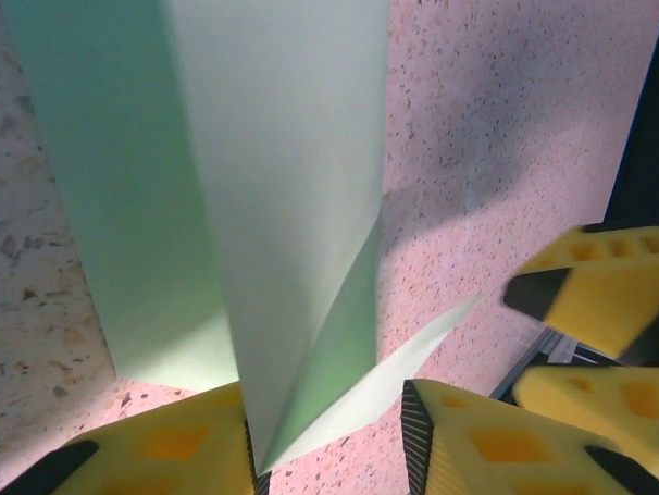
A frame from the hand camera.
How far from the camera would you say the spot at (479,36) is?
Answer:
6.6 inches
How far from the camera would you say the spot at (378,267) is?
Answer:
6.4 inches
How far from the camera would you say the spot at (365,124) is?
Answer:
5.1 inches
How far from the camera would you say the paper seen at (278,201) is?
Answer:
4.4 inches
How far from the camera would you say the spot at (463,141) is?
Answer:
7.2 inches
How far from the camera would you say the spot at (630,194) is?
Answer:
21.6 inches
